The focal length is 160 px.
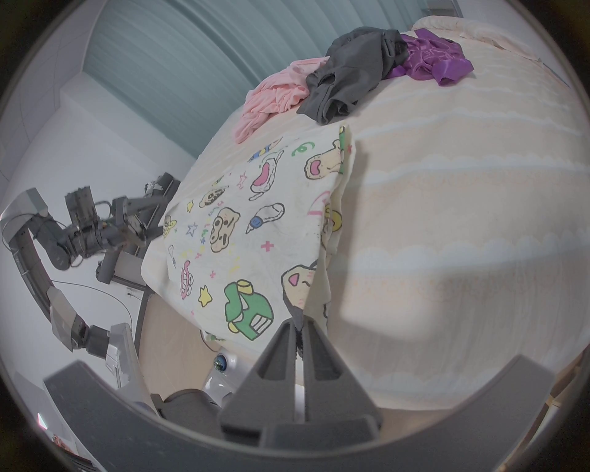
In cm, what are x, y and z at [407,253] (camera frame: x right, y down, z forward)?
(7.3, 1.1, 8.9)

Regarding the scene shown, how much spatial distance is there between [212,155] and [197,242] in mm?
594

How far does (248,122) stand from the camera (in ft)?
1.237

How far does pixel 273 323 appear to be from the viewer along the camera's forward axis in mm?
94

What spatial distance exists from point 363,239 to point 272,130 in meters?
0.331

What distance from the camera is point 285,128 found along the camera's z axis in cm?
27.8

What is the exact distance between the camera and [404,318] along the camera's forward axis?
2.96 inches

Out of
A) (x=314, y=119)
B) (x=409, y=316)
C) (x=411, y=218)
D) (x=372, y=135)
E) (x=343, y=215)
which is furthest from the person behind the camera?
(x=314, y=119)

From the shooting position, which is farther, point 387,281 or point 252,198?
point 252,198

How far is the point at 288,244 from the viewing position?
0.337 feet

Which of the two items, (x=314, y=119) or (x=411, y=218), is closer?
(x=411, y=218)

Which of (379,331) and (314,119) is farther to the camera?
(314,119)

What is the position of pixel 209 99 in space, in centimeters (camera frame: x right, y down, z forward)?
(-95.6, -152.8, 128.7)

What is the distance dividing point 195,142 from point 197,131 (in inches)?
7.86

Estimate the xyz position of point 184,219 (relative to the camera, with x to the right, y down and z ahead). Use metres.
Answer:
(-0.160, -0.024, 0.202)

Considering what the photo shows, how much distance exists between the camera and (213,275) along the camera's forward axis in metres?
0.132

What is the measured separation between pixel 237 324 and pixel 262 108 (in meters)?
0.483

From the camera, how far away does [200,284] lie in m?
0.138

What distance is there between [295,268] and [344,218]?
62 millimetres

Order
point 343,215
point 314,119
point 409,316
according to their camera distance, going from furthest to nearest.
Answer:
1. point 314,119
2. point 343,215
3. point 409,316

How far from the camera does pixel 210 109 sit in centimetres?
140.4

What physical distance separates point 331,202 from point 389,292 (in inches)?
2.78

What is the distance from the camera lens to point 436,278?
7.3cm
